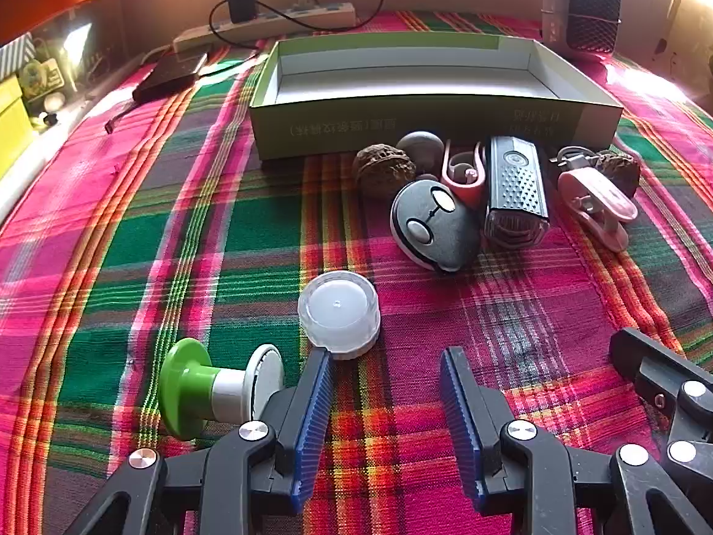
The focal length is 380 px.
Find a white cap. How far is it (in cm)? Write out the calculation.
Location: (337, 304)
Edge pixels: (332, 271), (347, 359)
Apparent span = sqrt((347 - 332)^2 + (359 - 271)^2) = 89 px
Actual span: about 3.1 cm
Distance from the camera = focal length * actual span / apparent span = 380 * 3.1 / 89 = 13.2 cm
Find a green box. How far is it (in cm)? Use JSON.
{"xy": [340, 82], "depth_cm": 28.6}
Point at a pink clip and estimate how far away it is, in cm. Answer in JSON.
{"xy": [596, 202], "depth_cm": 16.5}
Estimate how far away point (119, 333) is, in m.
0.131
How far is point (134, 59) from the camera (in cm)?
46.1
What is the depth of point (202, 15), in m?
0.471
